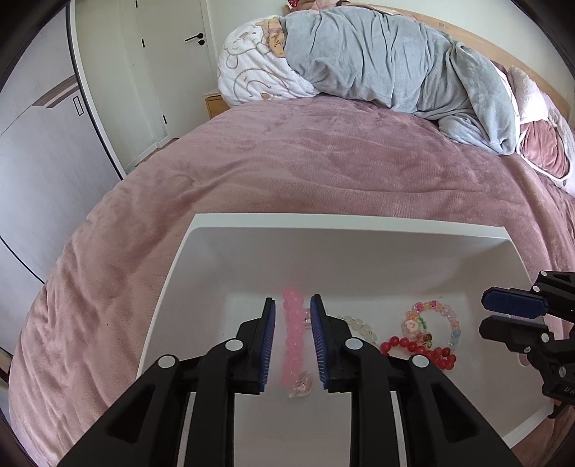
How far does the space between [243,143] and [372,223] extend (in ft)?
1.200

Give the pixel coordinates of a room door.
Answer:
(179, 54)

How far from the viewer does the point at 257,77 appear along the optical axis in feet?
1.855

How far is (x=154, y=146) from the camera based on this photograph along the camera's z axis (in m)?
1.880

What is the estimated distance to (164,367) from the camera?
0.062m

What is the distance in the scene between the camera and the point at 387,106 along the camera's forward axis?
603 mm

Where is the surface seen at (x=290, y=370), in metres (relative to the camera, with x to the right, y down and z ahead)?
(0.001, 0.108, 0.174)

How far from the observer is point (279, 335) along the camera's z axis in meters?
0.195

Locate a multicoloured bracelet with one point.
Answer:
(435, 323)

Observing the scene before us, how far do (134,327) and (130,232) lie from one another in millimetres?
140

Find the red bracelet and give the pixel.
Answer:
(420, 350)

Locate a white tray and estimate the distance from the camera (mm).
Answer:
(201,259), 162 mm

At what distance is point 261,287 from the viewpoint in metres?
0.210

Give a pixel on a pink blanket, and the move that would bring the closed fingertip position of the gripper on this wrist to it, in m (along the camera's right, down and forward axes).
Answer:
[323, 161], offset (0.062, -0.191, 0.246)

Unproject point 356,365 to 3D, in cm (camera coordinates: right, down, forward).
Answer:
(2.4, 4.3, 7.0)

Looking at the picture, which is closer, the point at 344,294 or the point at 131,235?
the point at 344,294

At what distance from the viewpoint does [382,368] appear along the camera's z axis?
6.4 cm

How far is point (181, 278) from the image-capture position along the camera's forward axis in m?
0.136

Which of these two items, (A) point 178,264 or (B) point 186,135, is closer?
(A) point 178,264

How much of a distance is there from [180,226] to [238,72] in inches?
24.77

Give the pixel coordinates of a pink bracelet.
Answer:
(293, 334)

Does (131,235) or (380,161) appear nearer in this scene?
(131,235)

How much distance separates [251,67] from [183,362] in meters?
0.797
